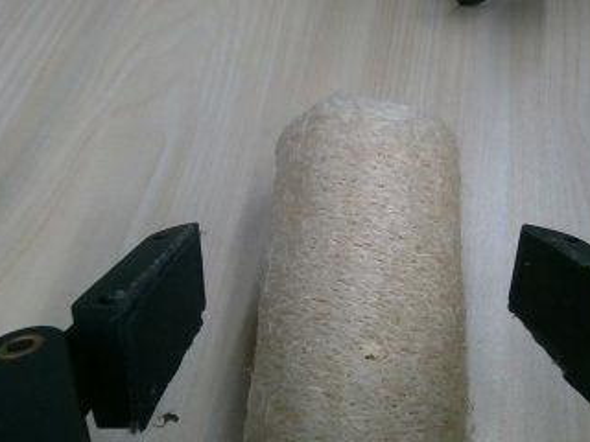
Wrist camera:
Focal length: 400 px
Prompt: Is the loofah at pixel (365, 277) set back farther from the camera than the spot at pixel (67, 253)?
Response: no

Prompt: When you look at this picture and think about how far things are from the camera, which would you say is nearer, the spot at pixel (408, 146) or the spot at pixel (450, 116)?
Response: the spot at pixel (408, 146)

Prompt: Hey, which is nearer the camera, the spot at pixel (222, 81) or the spot at pixel (58, 350)?
Response: the spot at pixel (58, 350)

Prompt: Out of the spot at pixel (273, 291) and the spot at pixel (224, 424), which one is the farther away?
Response: the spot at pixel (224, 424)

